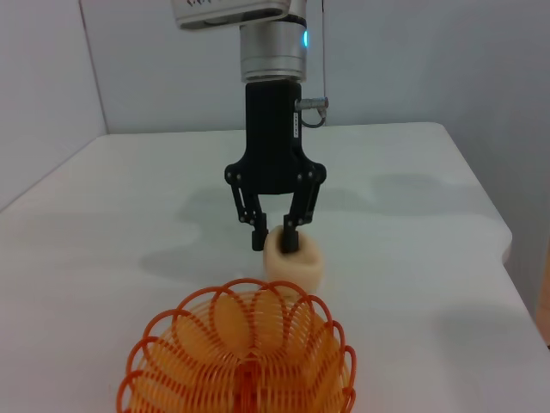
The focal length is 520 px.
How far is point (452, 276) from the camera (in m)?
0.466
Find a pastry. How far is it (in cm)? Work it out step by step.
Position in the image: (295, 261)
Edges: (264, 250), (323, 268)
Size in the image = √((323 − 264)² + (268 − 250)²) = 62 px
Physical size ≈ 5.1 cm
Distance = focal length × physical size ÷ size in the image = 520 × 5.1 ÷ 62 = 42.8 cm
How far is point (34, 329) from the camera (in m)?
0.436
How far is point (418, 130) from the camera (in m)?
0.825
